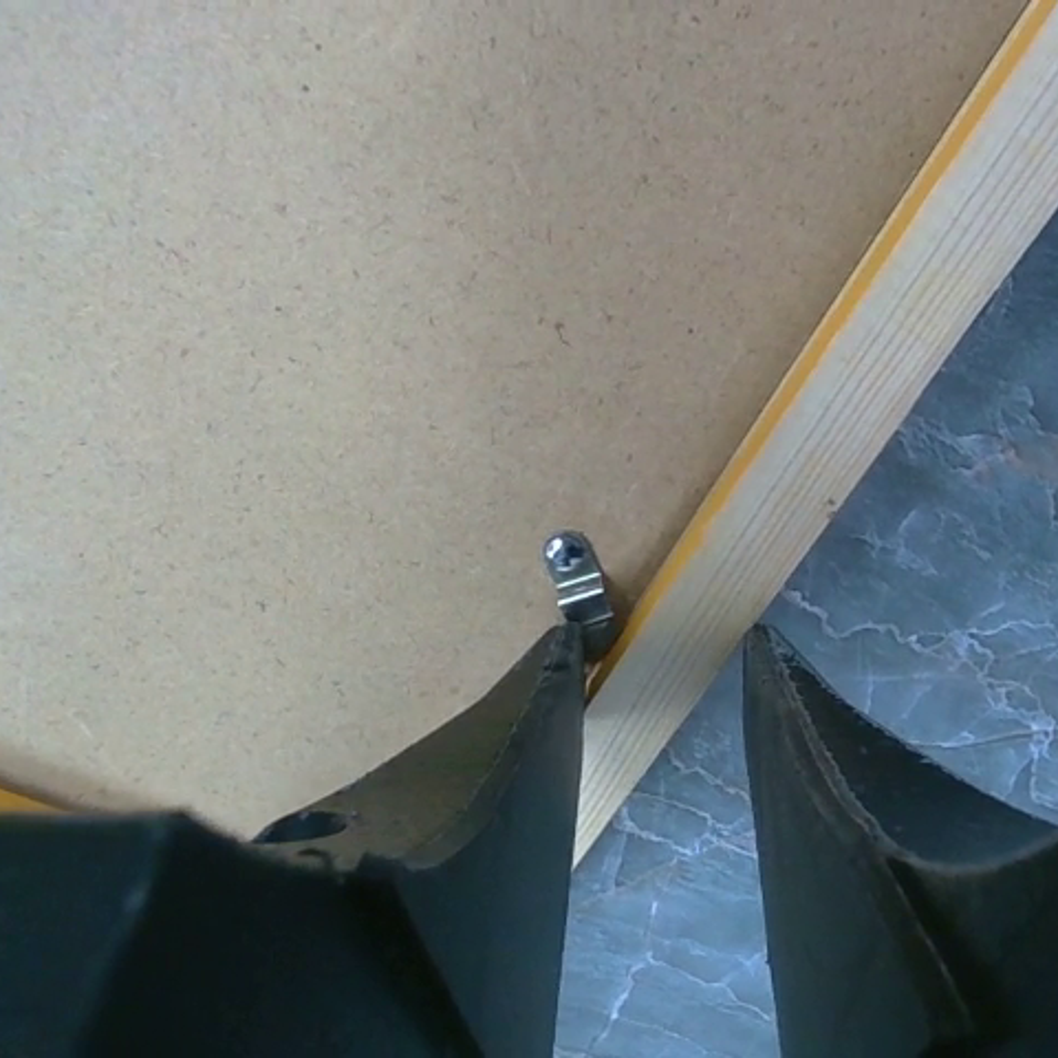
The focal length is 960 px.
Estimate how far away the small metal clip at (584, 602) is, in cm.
16.2
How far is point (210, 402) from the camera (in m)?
0.142
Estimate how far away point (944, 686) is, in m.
0.173
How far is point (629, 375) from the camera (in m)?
0.142
